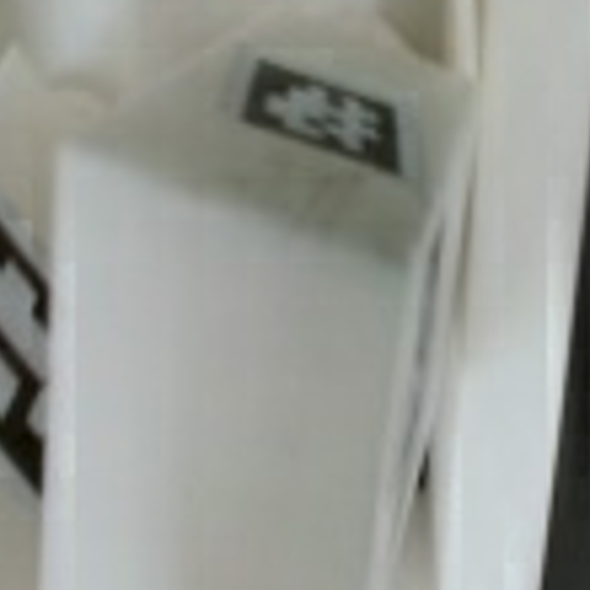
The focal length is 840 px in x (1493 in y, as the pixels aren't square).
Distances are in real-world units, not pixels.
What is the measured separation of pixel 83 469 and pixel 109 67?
0.084 meters

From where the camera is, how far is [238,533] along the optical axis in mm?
93

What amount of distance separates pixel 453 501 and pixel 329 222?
8.2 centimetres

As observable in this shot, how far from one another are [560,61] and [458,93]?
21 mm

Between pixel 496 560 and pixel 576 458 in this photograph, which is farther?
pixel 576 458

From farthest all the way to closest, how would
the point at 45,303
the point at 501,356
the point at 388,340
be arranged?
the point at 501,356 > the point at 45,303 > the point at 388,340

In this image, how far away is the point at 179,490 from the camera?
0.093 meters

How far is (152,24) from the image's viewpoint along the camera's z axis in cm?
16.5

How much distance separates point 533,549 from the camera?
0.164m

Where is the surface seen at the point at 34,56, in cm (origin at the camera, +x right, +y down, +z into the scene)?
(-4.9, -2.5, 16.7)

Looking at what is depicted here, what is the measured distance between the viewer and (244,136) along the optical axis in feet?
0.330

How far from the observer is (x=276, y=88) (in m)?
0.117

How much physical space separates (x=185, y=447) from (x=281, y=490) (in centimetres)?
1.1

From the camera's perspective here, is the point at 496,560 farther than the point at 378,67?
Yes

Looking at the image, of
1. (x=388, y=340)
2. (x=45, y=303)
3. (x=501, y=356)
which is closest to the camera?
(x=388, y=340)

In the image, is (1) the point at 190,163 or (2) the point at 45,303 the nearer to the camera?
(1) the point at 190,163

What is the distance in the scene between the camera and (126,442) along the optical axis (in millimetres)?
92

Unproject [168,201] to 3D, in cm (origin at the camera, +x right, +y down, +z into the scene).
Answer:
(-1.2, -0.5, 8.6)

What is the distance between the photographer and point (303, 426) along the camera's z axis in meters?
0.090

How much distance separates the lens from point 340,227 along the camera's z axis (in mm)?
89

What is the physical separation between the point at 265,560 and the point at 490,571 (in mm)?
84

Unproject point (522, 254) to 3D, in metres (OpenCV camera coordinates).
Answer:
(0.041, -0.004, 0.151)
